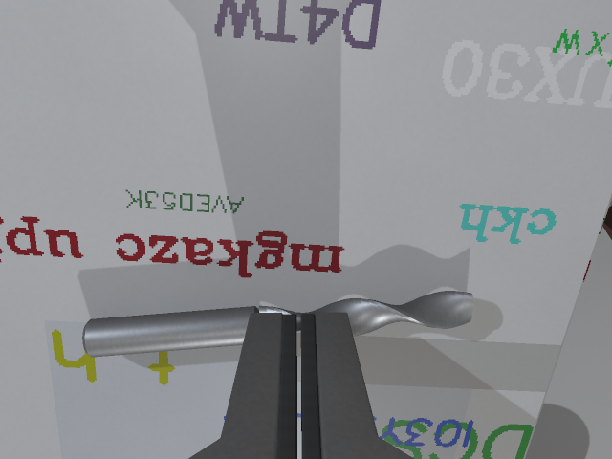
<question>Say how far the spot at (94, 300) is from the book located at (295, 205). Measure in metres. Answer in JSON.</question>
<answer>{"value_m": 0.044}</answer>
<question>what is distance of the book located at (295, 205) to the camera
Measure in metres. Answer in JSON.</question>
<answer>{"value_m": 0.106}</answer>
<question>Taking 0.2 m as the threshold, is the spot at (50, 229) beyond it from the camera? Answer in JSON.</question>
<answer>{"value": false}</answer>
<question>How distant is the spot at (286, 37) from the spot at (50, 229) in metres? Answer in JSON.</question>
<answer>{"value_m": 0.055}</answer>
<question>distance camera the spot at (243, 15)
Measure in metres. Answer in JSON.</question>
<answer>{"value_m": 0.092}</answer>
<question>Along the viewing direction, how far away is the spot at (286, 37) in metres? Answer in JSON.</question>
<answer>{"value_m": 0.094}</answer>
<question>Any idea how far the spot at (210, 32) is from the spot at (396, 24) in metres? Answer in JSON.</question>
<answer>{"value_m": 0.029}</answer>
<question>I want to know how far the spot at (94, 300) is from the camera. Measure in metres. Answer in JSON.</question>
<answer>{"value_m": 0.113}</answer>
